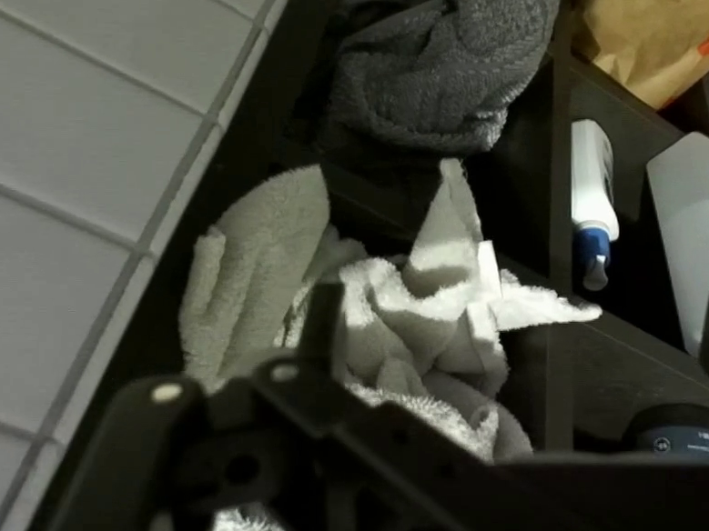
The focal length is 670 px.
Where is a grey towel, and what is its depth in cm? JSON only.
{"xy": [437, 65], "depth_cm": 44.4}
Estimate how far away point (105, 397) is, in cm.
23.7
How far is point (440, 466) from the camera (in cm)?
8.6
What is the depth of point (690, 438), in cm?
43.4
